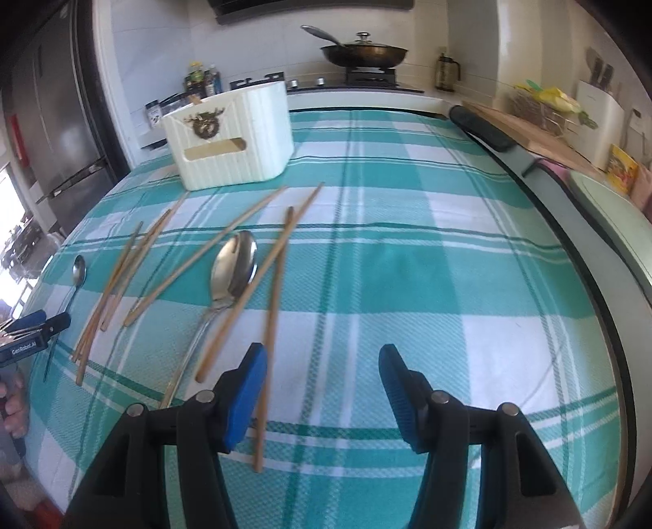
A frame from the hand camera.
(1) Find the real distance, not the image one, between point (x=212, y=154) and point (x=188, y=213).
A) 53 mm B) 85 mm
Solution: B) 85 mm
(2) What's the depth to point (x=212, y=154)?
A) 1991 mm B) 274 mm C) 531 mm D) 1028 mm
Solution: B) 274 mm
(3) What distance is point (x=442, y=127) from the camera at?
A) 2117 mm B) 470 mm C) 997 mm
Solution: B) 470 mm
(4) How distant is point (x=391, y=151) from point (x=140, y=237)?
A) 137 mm B) 388 mm C) 231 mm
Solution: B) 388 mm
(5) depth of point (x=147, y=219)
A) 67 mm B) 140 mm C) 289 mm D) 33 mm
Solution: C) 289 mm
(6) Point (x=391, y=151) is how far from the camera?
A) 350 mm B) 691 mm
Solution: A) 350 mm
